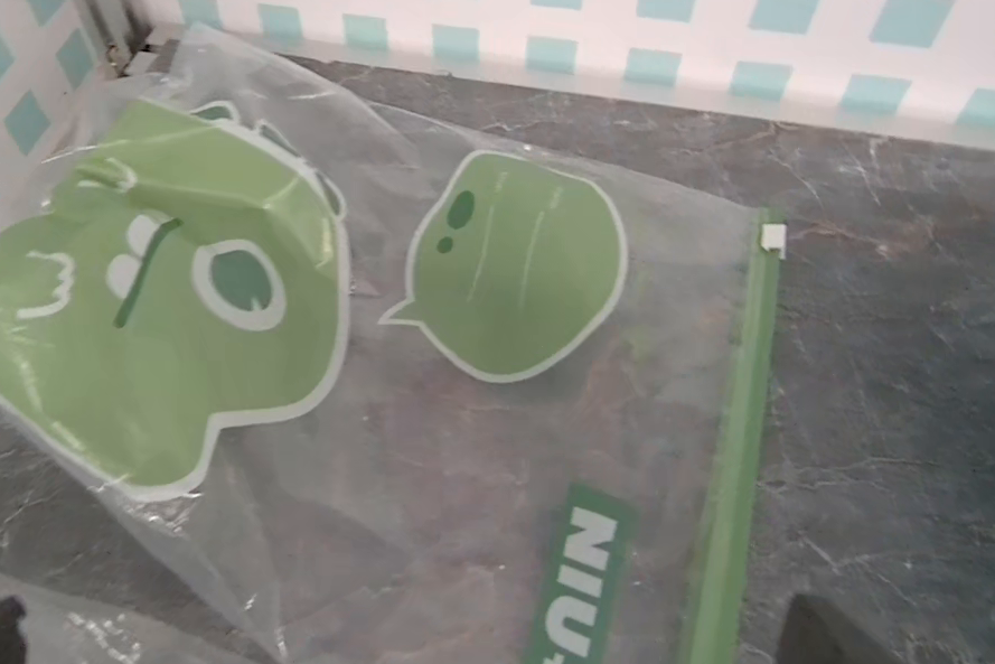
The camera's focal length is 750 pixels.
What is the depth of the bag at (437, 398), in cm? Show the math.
Real size ≈ 25.5 cm
Edge pixels: (277, 655), (586, 162)
Size in pixels = √((586 − 277)² + (655 − 162)²) = 582 px
Distance = focal length × real size ÷ size in pixels = 750 × 25.5 ÷ 582 = 32.9 cm
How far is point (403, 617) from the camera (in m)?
0.272
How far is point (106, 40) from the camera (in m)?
0.507
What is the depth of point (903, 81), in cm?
41.4
